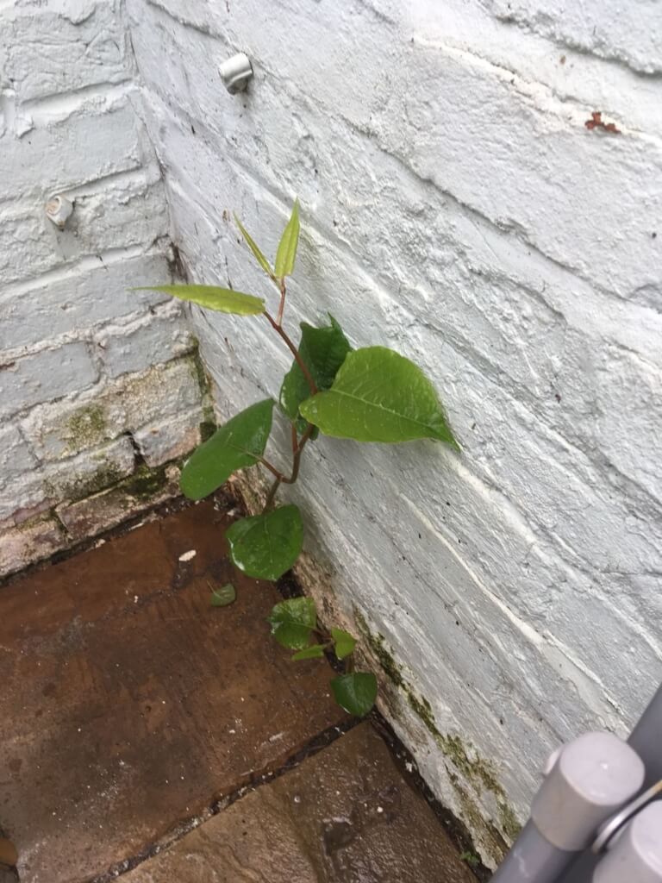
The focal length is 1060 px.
How long is the white brick seen at (111, 410), as best you can tell (m)?
0.209 m

How long is the japanese knotweed plant seen at (310, 412) physically (m)?
0.421 m

What distance separates the white brick seen at (111, 410) from the red plant stem seen at (295, 467) (m)?
0.296 m

